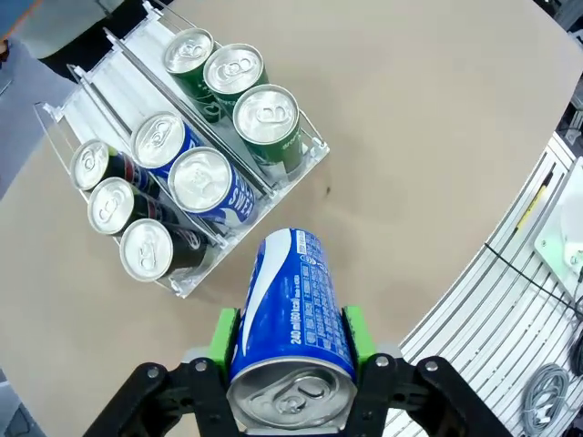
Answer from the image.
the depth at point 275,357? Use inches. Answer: 3.9 in
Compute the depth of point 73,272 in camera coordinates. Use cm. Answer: 39.0 cm
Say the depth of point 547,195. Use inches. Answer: 19.5 in
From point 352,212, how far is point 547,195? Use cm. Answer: 44.1 cm
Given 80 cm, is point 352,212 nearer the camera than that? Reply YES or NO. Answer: YES
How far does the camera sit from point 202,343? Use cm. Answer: 36.8 cm
